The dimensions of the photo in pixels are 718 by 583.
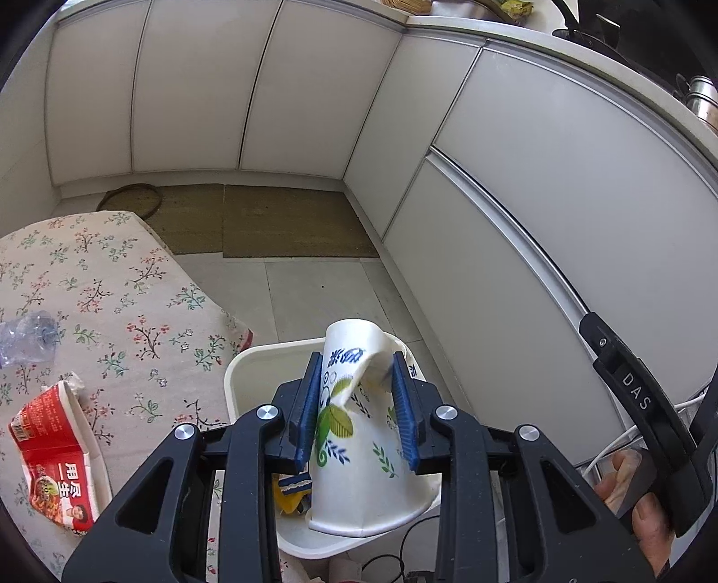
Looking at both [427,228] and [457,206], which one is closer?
[457,206]

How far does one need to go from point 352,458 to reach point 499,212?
1.629 ft

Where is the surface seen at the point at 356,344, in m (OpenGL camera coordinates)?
(-0.001, -0.022, -0.116)

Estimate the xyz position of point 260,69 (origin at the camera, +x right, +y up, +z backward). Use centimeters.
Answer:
(-28.7, 65.9, -57.8)

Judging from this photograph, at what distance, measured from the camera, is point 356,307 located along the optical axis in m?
0.727

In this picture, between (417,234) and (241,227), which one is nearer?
(417,234)

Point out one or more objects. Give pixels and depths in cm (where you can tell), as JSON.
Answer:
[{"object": "torn red noodle wrapper", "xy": [56, 453]}, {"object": "squashed clear plastic bottle", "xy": [27, 341]}, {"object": "white bin", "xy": [251, 377], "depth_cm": 28.0}, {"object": "floral cloth", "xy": [135, 287], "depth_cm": 26.2}, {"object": "crushed paper cup", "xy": [355, 431], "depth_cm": 8.9}]

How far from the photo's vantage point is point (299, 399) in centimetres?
8.6

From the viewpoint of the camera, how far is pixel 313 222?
90.1 cm

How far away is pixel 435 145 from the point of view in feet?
1.878

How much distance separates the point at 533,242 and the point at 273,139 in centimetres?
82.3

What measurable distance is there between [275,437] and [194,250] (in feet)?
2.415

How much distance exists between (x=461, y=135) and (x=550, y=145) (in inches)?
8.60

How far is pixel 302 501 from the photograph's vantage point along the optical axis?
1.148 feet

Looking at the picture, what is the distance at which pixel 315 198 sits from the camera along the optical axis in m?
1.005

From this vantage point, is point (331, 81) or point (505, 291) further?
point (331, 81)

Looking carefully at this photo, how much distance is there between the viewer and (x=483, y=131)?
1.468 ft

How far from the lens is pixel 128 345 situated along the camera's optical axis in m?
0.215
